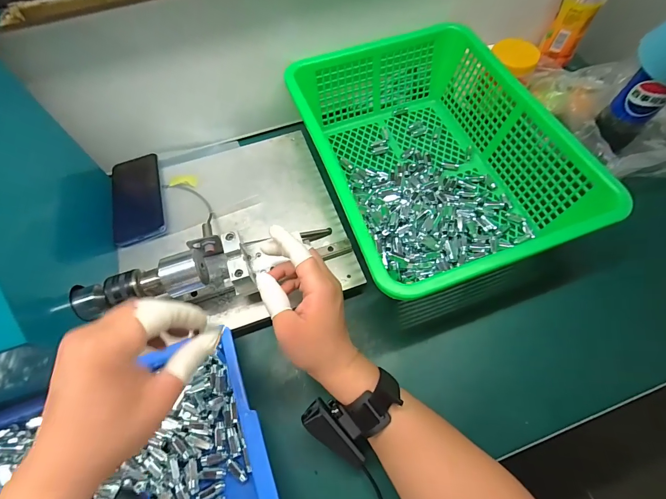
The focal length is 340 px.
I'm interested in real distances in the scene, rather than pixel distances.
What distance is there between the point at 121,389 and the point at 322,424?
190mm

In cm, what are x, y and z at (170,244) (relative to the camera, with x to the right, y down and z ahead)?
(-22.5, -0.6, 46.4)

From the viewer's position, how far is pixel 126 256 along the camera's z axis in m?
0.456

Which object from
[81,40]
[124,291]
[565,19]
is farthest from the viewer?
[565,19]

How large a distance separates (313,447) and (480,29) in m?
0.957

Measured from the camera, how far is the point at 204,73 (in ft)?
1.625

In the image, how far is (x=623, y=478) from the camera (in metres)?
0.824

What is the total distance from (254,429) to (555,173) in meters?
0.481

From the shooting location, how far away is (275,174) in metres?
0.518

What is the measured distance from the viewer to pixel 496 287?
1.490ft

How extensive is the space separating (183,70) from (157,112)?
0.074 metres

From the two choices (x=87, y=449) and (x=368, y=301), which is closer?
(x=87, y=449)

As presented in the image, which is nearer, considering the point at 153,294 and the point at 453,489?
the point at 453,489

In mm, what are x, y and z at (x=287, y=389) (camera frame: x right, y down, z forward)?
(-54, 168, 404)

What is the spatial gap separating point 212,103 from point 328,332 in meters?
0.423

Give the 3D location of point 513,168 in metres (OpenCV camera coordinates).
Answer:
(0.268, -0.120, 0.500)

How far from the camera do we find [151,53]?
1.454ft

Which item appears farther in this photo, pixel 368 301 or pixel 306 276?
pixel 368 301

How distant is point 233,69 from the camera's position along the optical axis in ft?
1.676

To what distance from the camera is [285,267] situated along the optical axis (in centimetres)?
37.5

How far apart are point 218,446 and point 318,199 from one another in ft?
1.088

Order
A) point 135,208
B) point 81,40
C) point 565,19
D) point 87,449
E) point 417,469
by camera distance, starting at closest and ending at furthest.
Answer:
point 87,449, point 417,469, point 81,40, point 135,208, point 565,19

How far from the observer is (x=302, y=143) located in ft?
1.803
